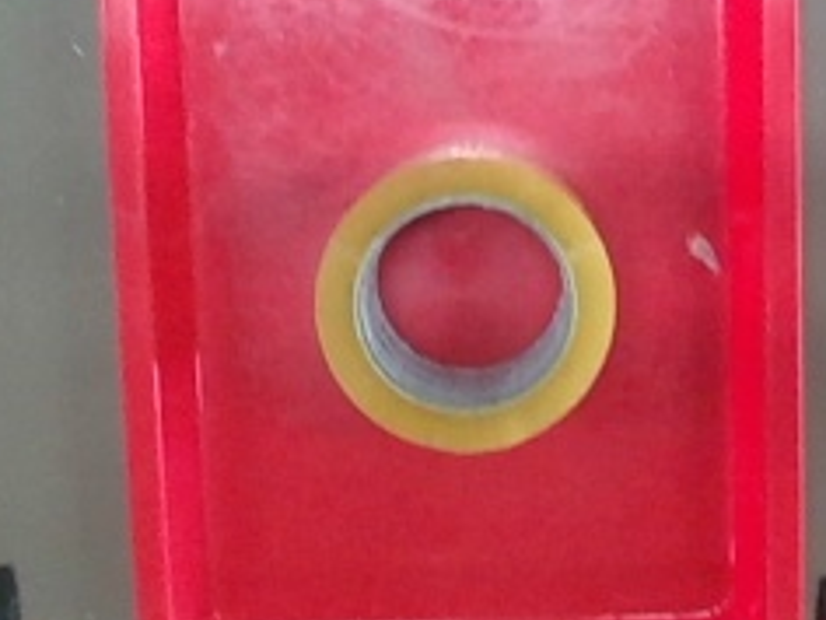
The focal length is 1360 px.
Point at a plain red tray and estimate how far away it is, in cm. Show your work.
Pixel: (313, 33)
Opposite edges: (121, 300), (800, 281)
Size in pixels = √((800 − 121)² + (300 − 281)²) = 679 px
True size ≈ 26.3 cm
Depth = focal length × true size / size in pixels = 1360 × 26.3 / 679 = 52.7 cm
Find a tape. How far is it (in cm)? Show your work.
Pixel: (453, 408)
Opposite edges: (316, 304), (614, 304)
Size in pixels = 614 − 316 = 298 px
True size ≈ 11.0 cm
Depth = focal length × true size / size in pixels = 1360 × 11.0 / 298 = 50.2 cm
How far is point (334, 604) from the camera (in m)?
0.563
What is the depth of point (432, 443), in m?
0.505
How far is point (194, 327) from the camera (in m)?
0.550
